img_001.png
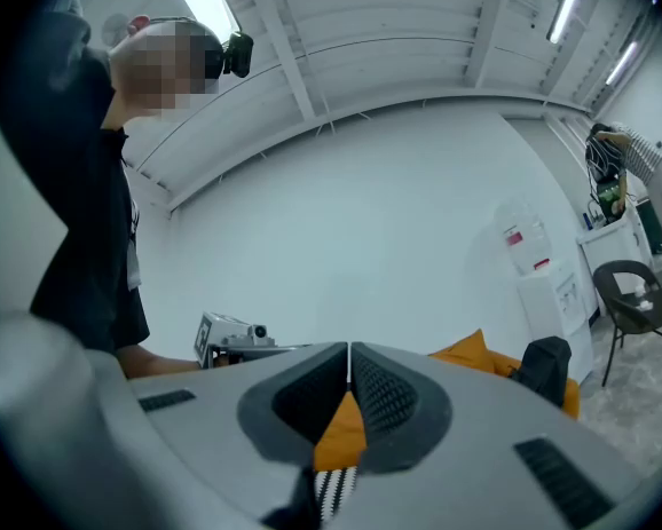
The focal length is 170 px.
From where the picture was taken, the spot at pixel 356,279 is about 108.3 centimeters away.
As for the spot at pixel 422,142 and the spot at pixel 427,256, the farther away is the spot at pixel 422,142.
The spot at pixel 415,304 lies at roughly 95.6 centimeters from the camera.
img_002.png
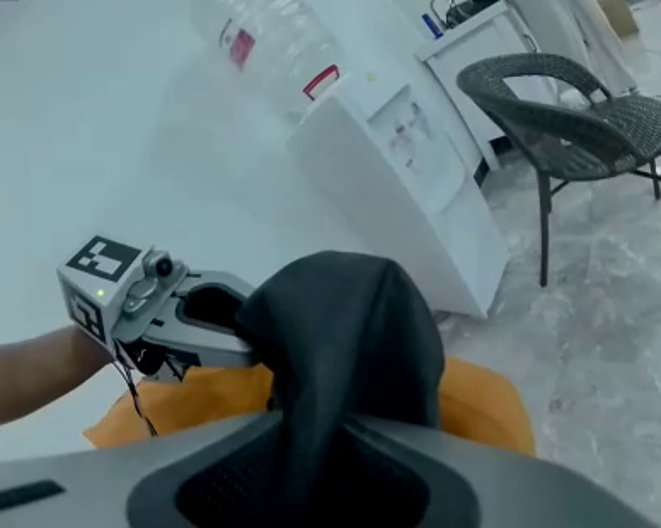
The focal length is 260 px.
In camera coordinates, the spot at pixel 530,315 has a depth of 72.8 centimeters.
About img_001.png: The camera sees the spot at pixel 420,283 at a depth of 97.0 centimeters.
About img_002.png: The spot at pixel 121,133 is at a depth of 54.0 centimeters.
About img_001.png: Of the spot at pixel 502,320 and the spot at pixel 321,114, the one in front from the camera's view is the spot at pixel 502,320.
